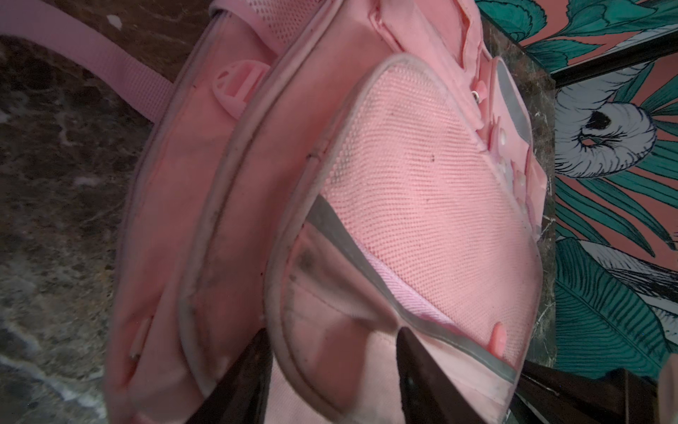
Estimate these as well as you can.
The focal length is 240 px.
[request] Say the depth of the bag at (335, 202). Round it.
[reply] 9 cm.
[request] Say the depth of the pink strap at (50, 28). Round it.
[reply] 11 cm.
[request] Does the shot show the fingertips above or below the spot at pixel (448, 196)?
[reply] Below.
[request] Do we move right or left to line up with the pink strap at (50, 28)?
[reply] Left.
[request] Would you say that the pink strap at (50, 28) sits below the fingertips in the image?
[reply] No.
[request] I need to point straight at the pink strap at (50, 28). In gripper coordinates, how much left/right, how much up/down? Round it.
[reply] 13 cm left, 11 cm up.
